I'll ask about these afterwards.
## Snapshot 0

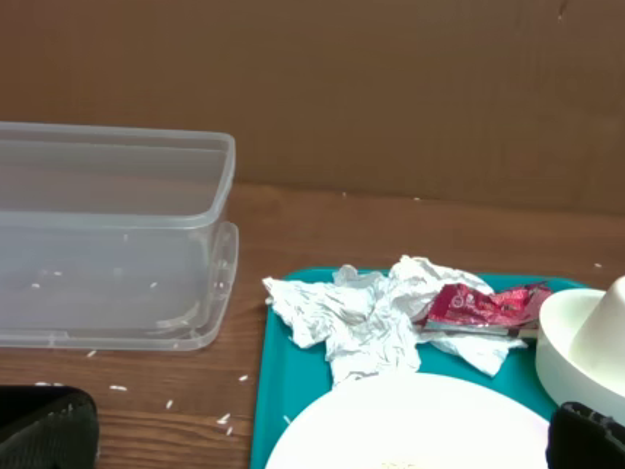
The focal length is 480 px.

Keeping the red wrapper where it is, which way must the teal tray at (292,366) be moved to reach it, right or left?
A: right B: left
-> A
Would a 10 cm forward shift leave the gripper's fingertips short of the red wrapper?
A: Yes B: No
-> A
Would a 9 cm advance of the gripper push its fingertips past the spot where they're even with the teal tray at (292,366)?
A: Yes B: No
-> B
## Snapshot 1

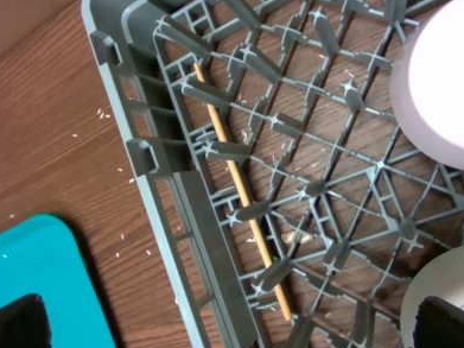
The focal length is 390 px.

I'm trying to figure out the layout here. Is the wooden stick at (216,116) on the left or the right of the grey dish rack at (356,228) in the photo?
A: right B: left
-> B
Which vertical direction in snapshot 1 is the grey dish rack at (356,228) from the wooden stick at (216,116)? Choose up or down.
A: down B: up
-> A
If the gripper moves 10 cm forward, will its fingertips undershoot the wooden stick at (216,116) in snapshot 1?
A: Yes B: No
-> A
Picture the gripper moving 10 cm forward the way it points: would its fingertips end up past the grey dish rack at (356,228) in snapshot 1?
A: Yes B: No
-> B
